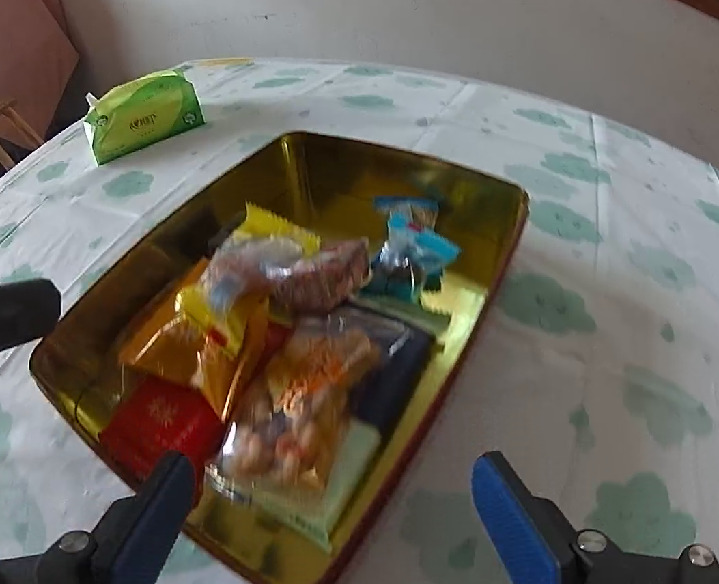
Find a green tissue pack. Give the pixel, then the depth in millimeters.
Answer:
(145,120), 389 millimeters

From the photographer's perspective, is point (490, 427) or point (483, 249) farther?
point (483, 249)

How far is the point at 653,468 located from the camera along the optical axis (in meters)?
0.158

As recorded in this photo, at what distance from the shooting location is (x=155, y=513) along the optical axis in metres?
0.076

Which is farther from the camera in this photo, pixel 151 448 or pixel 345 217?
pixel 345 217

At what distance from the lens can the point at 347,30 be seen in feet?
3.703

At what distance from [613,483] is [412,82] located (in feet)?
1.605

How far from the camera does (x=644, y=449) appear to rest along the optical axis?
0.166 m

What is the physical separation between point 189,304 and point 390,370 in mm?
89

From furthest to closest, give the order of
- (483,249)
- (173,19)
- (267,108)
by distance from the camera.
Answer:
(173,19) > (267,108) > (483,249)

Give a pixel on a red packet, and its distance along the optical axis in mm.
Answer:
(162, 424), 167 mm

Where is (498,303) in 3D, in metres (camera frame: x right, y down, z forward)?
(0.080, 0.005, 0.233)

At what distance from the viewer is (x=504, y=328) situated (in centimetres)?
22.1

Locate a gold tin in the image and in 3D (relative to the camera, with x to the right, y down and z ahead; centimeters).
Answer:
[299, 168], at (-4.3, -9.2, 30.0)

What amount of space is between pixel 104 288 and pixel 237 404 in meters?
0.104

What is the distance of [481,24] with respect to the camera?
0.949m

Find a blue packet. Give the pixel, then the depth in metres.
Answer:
(412, 257), 0.220 metres

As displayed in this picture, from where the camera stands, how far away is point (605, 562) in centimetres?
6.0

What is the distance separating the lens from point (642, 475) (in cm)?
15.6

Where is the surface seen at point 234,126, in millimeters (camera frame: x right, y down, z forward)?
(-131, -183, 417)

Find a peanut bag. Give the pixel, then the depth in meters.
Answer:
(299, 407), 0.148 meters

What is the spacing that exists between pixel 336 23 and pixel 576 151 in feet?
3.510
